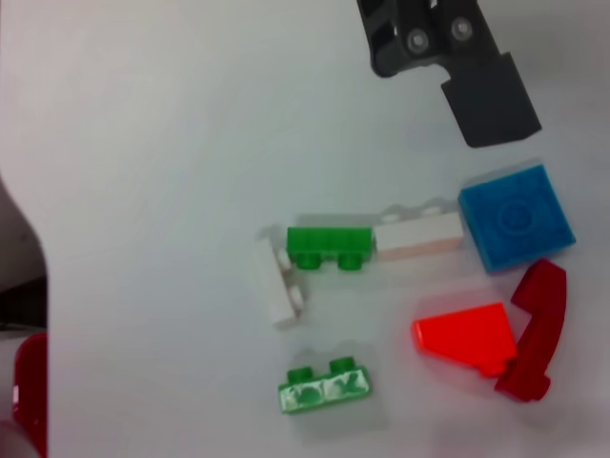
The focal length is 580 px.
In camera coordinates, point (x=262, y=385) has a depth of 21.3 cm.
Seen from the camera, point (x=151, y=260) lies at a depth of 22.9 cm.
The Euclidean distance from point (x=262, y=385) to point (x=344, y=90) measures 12.4 cm.
